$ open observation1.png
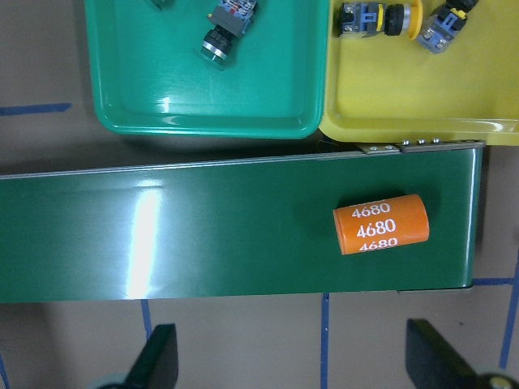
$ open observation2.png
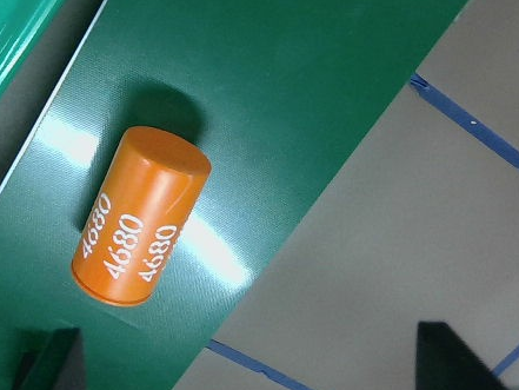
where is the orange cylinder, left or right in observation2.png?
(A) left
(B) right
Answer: A
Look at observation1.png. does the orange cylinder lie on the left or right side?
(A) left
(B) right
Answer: B
